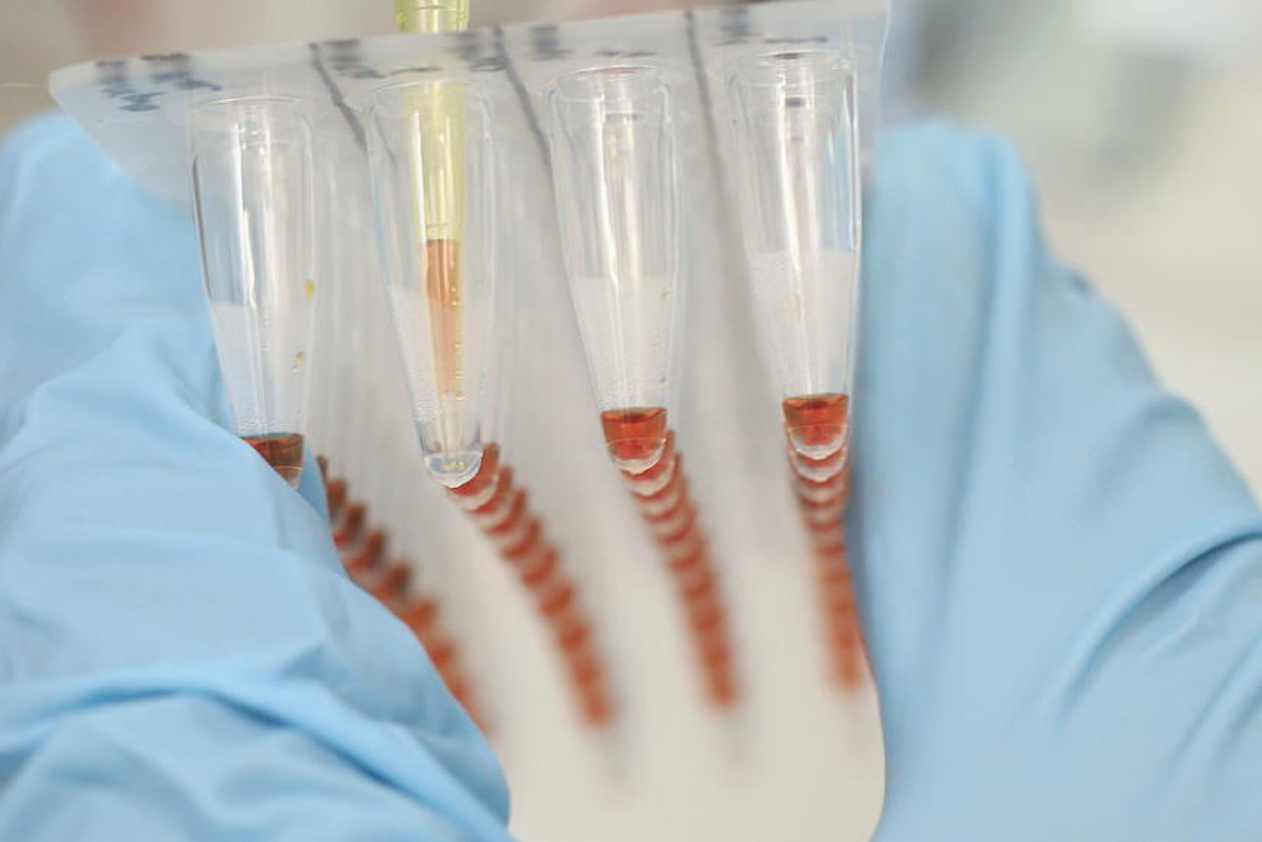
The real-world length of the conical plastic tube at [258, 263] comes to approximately two centimetres.
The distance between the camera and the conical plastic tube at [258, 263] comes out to eleven centimetres.
